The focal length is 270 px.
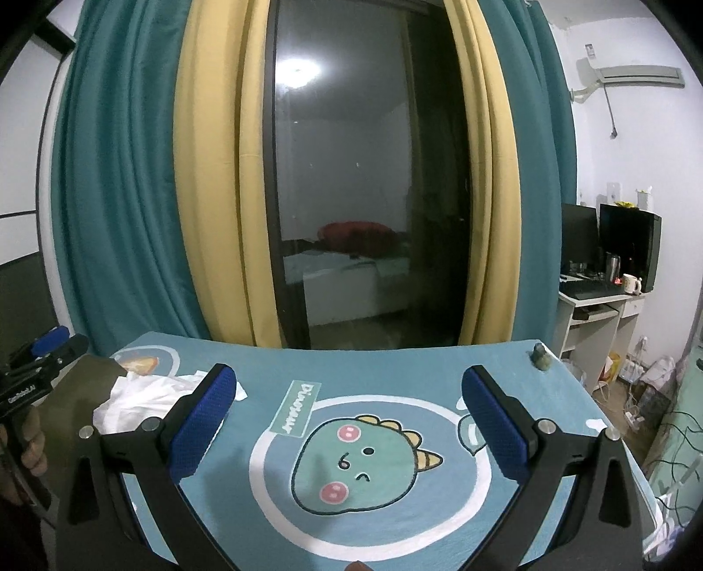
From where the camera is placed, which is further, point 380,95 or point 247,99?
point 380,95

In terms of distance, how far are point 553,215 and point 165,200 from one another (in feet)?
4.21

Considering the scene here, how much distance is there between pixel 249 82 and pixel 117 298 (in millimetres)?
731

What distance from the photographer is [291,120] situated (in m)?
0.75

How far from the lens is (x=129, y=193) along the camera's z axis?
0.50 m

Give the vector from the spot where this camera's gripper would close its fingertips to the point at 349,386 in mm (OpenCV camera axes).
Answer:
(2, 134, 335)

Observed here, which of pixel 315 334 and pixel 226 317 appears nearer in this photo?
pixel 226 317

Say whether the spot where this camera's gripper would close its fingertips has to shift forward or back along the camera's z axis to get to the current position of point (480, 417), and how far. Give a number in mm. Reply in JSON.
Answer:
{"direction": "back", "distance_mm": 43}

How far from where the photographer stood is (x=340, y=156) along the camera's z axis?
88.6cm

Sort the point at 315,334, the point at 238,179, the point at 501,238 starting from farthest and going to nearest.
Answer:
1. the point at 315,334
2. the point at 501,238
3. the point at 238,179

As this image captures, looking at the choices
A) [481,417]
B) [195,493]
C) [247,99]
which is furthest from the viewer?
[247,99]

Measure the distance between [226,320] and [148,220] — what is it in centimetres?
35.3

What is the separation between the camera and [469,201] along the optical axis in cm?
89.3

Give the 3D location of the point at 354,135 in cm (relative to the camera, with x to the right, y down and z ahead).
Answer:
(2.2, -57.2, 88.3)

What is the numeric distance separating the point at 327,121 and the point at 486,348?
86.3 centimetres

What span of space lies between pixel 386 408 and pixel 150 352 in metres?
0.59

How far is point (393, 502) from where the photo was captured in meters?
0.25

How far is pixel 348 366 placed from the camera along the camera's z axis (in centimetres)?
52.7

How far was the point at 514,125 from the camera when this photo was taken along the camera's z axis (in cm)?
68.2

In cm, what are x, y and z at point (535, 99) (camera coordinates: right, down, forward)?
(70.8, -72.3, 64.1)

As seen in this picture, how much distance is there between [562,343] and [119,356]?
1527 millimetres

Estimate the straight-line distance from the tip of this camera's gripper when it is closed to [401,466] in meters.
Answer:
0.26

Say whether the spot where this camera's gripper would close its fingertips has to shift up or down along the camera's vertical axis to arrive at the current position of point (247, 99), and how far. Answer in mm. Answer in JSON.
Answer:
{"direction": "up", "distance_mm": 470}

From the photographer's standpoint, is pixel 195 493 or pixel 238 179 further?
pixel 238 179

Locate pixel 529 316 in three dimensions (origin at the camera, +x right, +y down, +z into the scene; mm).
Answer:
(678, 95, 849)

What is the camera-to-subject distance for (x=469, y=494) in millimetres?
236

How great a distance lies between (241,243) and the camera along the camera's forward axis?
0.65 meters
